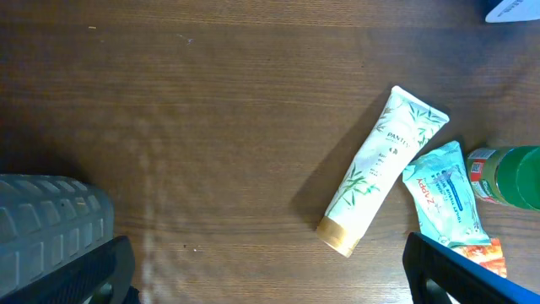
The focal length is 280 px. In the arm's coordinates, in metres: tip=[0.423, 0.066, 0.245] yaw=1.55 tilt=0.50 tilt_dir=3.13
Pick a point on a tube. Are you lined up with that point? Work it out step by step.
Tube: pixel (409, 122)
Where the gripper would land: (270, 188)
Offset right in the picture ≈ 0.165 m
Offset up in the picture ≈ 0.082 m
Picture right, in the arm's axes = (cos(yaw), sin(yaw)) = (cos(1.55), sin(1.55)) = (0.021, 1.000)
Picture up, in the arm's axes = (-sin(yaw), cos(yaw)) = (-1.000, 0.021)
Move = offset right × picture right + offset up × picture up = 0.165 × (0.021, 1.000) + 0.082 × (-1.000, 0.021) = (-0.079, 0.167) m
Target = tip + move = (0.423, 0.066) + (-0.079, 0.167) = (0.344, 0.233) m
Length of the move = √((-0.079)² + 0.167²) = 0.185 m
Lined up (within 0.02 m)? 0.185 ≥ 0.02, so no
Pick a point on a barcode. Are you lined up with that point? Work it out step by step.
Barcode: pixel (483, 153)
Where the gripper would land: (270, 188)
Offset right in the picture ≈ 0.253 m
Offset up in the picture ≈ 0.047 m
Picture right, in the arm's axes = (cos(yaw), sin(yaw)) = (cos(1.55), sin(1.55)) = (0.021, 1.000)
Picture up, in the arm's axes = (-sin(yaw), cos(yaw)) = (-1.000, 0.021)
Move = offset right × picture right + offset up × picture up = 0.253 × (0.021, 1.000) + 0.047 × (-1.000, 0.021) = (-0.042, 0.254) m
Target = tip + move = (0.423, 0.066) + (-0.042, 0.254) = (0.381, 0.320) m
Length of the move = √((-0.042)² + 0.254²) = 0.257 m
Lined up (within 0.02 m)? 0.257 ≥ 0.02, so no
